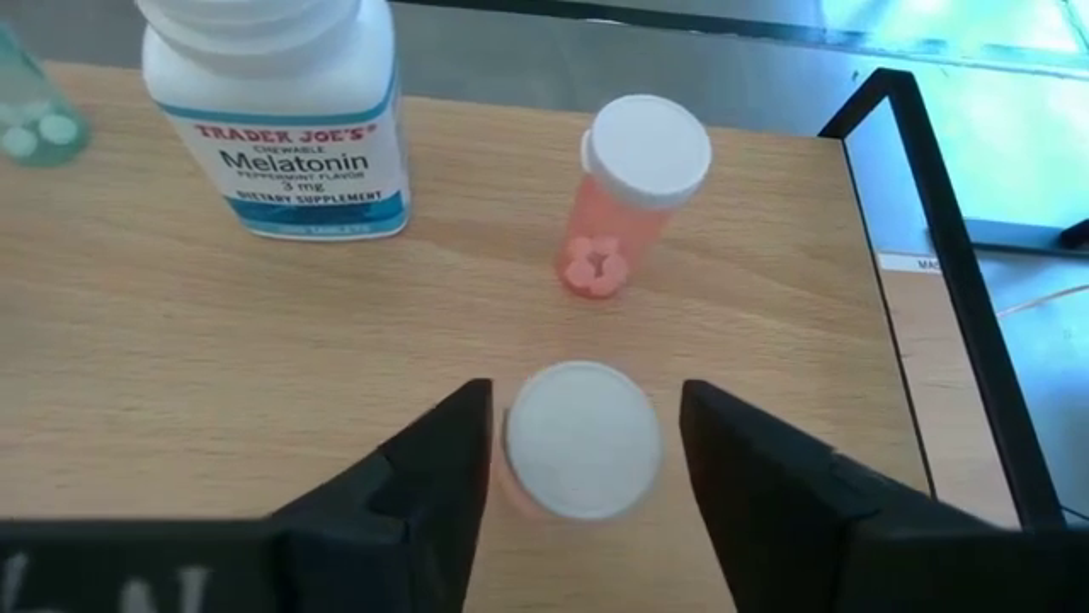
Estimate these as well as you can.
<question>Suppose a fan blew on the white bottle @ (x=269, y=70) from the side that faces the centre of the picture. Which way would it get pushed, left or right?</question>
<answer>Left</answer>
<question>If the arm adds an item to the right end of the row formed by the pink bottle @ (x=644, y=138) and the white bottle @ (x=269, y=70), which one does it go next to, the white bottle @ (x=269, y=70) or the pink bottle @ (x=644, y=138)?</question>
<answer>The pink bottle</answer>
